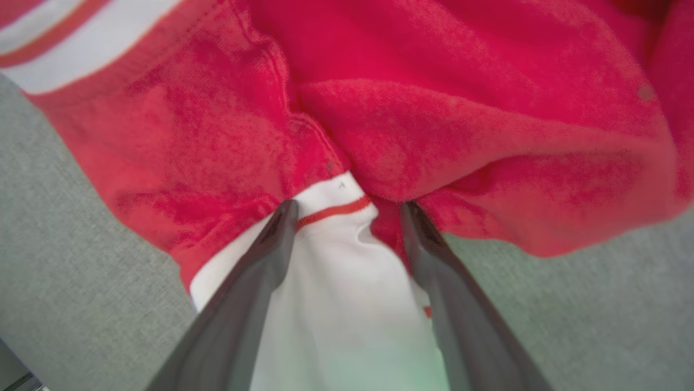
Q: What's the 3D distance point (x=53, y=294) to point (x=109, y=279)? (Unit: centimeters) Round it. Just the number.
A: 3
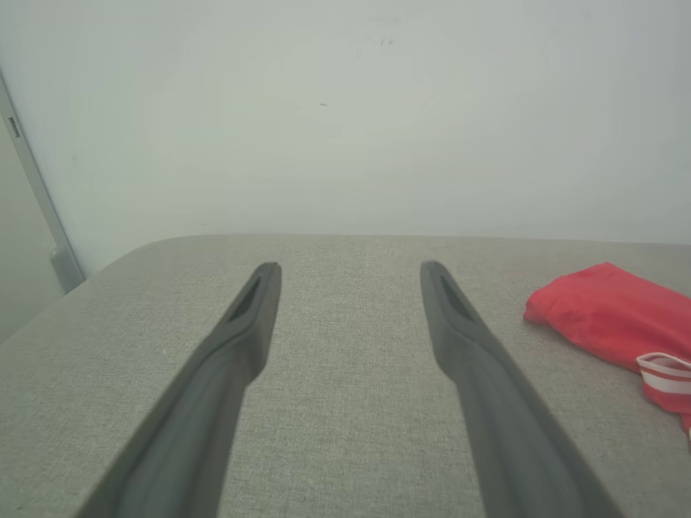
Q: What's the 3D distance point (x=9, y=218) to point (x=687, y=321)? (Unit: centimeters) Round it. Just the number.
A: 102
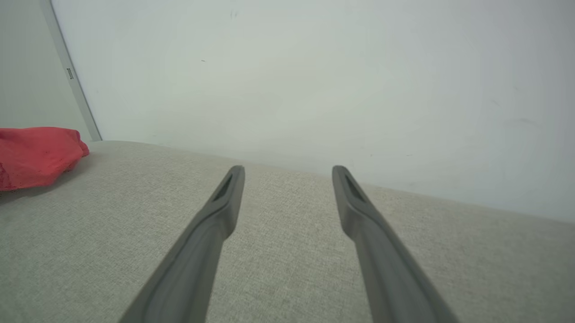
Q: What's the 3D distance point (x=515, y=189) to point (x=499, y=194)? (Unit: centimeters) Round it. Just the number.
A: 3
